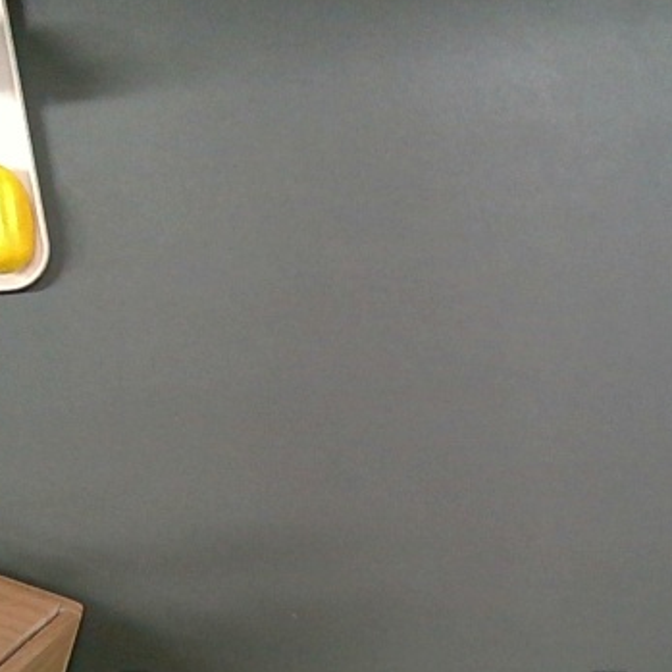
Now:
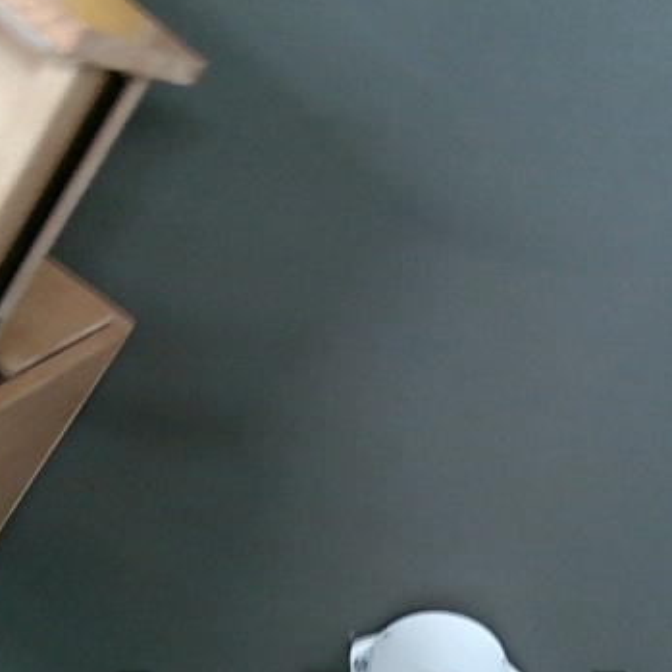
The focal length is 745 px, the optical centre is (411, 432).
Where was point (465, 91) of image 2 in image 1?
[318, 285]
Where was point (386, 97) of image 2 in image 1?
[250, 313]
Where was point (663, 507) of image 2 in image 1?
[662, 605]
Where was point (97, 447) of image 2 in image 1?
out of view
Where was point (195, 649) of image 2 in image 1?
out of view
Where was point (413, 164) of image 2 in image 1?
[294, 363]
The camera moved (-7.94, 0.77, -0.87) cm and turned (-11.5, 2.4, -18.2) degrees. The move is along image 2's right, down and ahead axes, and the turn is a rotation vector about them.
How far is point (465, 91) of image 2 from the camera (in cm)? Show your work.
Match in image 1: (318, 285)
Lens distortion: small
Without the rotation = (318, 285) rotated by (11.5, -2.4, 18.2) degrees = (358, 93)
Parallax in x = 358 - 465 = -107 px
Pixels from centre = 358 - 411 = -53 px
Depth = (focal length · move right - pixels from centre · move ahead) / parallax = (745 · (-7.94) - (-53) · (-0.87)) / (-107) = (-5915.3 - 46.11) / (-107) = -5961.41 / (-107) = 55.7 cm
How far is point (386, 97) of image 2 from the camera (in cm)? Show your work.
Match in image 1: (250, 313)
Lens distortion: small
Without the rotation = (250, 313) rotated by (11.5, -2.4, 18.2) degrees = (280, 99)
Parallax in x = 280 - 386 = -106 px
Pixels from centre = 280 - 411 = -131 px
Depth = (focal length · move right - pixels from centre · move ahead) / parallax = (745 · (-7.94) - (-131) · (-0.87)) / (-106) = (-5915.3 - 113.97) / (-106) = -6029.27 / (-106) = 56.9 cm
